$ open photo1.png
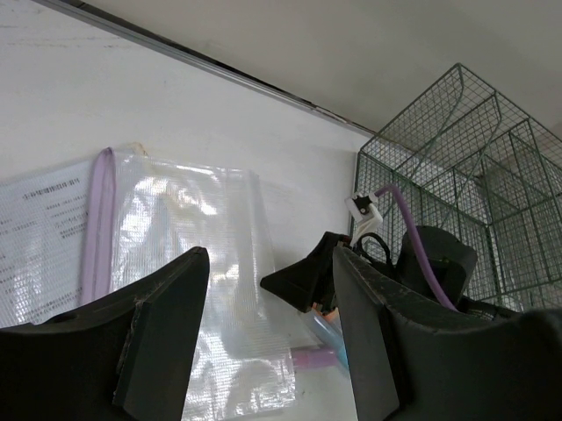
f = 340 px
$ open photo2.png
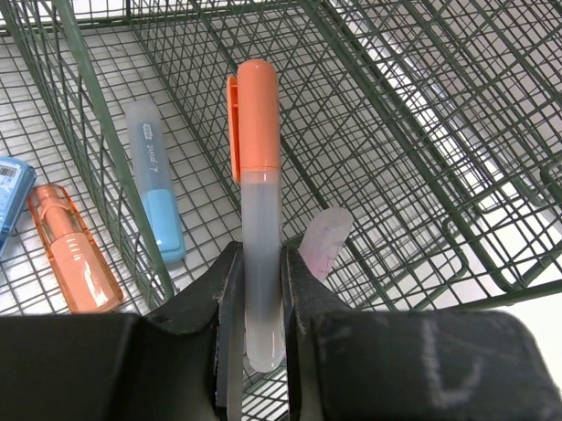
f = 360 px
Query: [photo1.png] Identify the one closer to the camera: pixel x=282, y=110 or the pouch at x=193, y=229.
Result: pouch at x=193, y=229
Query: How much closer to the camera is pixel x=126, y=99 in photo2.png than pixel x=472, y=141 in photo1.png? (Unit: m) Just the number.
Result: 0.579
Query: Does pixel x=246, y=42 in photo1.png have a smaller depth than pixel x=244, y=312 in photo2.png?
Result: No.
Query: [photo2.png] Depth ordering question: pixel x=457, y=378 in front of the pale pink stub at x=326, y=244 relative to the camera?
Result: Yes.
